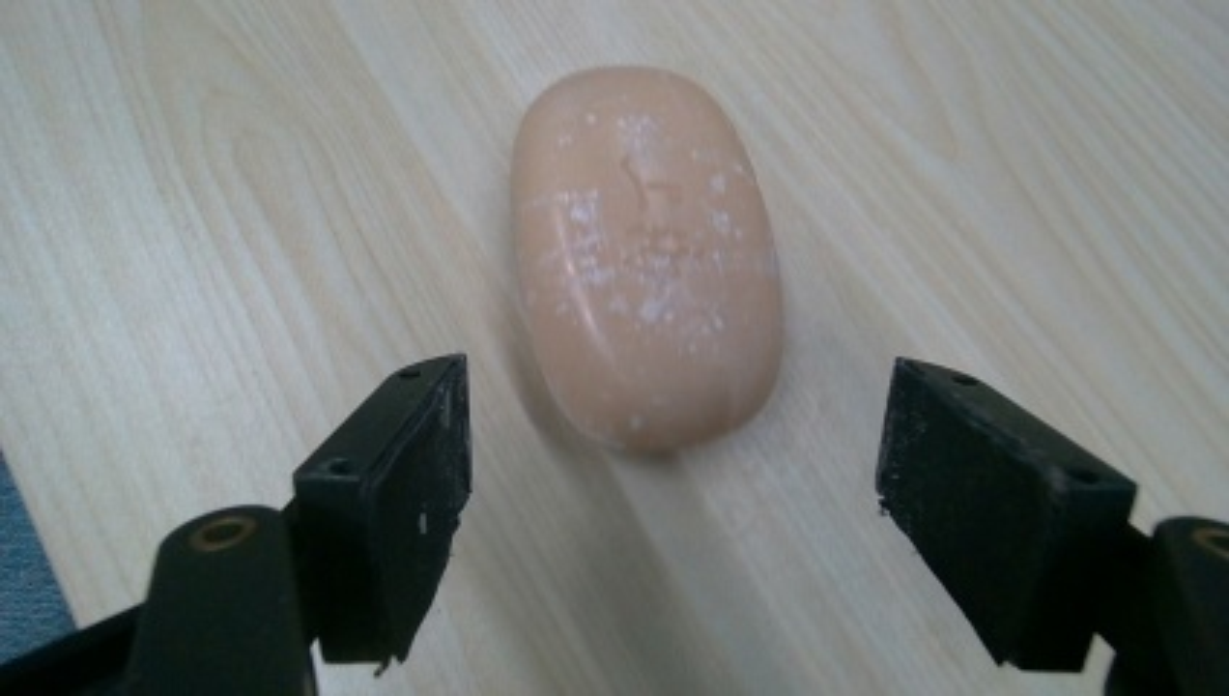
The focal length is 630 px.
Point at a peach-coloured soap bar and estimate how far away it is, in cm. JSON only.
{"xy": [647, 253], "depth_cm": 13.2}
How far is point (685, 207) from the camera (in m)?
0.14
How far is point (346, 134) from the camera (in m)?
0.16
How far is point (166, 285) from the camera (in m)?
0.14
